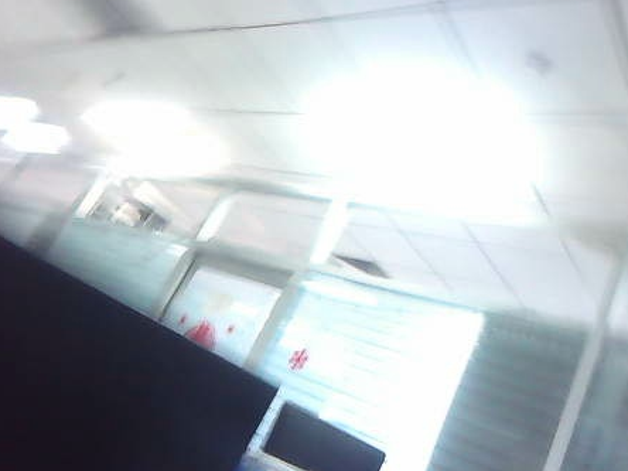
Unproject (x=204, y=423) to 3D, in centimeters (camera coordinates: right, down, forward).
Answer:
(-12.8, 22.1, 76.2)

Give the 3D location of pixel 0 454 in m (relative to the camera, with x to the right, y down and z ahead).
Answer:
(-0.278, 0.196, 0.597)

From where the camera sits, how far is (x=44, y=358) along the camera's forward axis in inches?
23.97

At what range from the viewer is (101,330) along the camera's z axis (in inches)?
25.40

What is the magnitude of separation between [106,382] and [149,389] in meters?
0.052

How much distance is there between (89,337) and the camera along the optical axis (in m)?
0.637

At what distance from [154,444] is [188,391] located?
0.215 ft

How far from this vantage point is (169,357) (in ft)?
2.327

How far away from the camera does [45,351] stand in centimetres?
60.9

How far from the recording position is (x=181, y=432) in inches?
29.18

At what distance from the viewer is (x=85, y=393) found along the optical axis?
2.118 feet

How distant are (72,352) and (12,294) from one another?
0.275 ft

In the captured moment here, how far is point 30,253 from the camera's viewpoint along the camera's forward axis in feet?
1.921

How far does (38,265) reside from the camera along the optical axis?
59.1 cm

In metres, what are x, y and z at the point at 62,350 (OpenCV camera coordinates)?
(-0.233, 0.107, 0.620)
